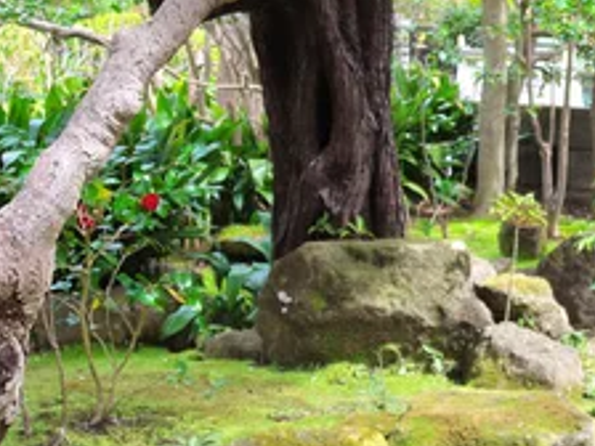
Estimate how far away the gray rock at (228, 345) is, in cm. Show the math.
Opposite edges: (201, 346), (263, 350)
Actual size: about 27.4 cm
Size in pixels = sqrt((263 - 201)^2 + (350 - 346)^2) = 62 px
Focal length: about 1240 px
Distance from the camera = focal length * actual size / size in pixels = 1240 * 27.4 / 62 = 548.0 cm
